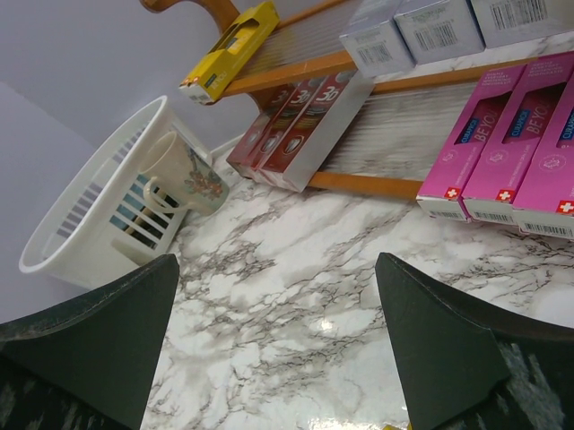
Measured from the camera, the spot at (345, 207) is 43.7 cm away.
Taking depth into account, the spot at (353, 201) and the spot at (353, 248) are 7.1 cm apart.
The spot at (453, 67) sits 46.3 cm from the camera.
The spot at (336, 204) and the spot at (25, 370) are 40.2 cm apart.
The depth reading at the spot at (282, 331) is 38.4 cm.
